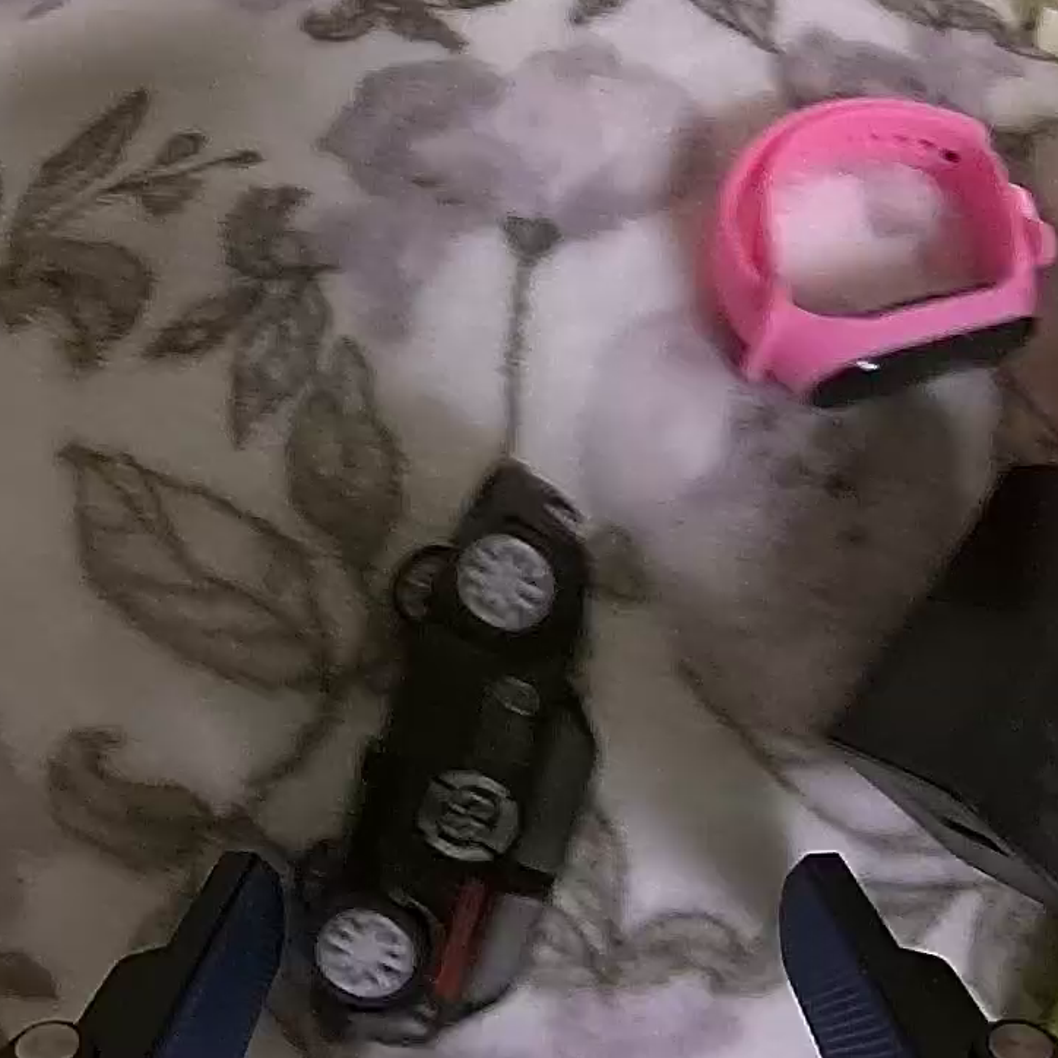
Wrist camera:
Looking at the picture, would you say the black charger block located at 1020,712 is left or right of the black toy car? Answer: Right.
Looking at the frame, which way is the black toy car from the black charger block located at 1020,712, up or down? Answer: Down.
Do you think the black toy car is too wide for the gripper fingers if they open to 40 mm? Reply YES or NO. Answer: NO.
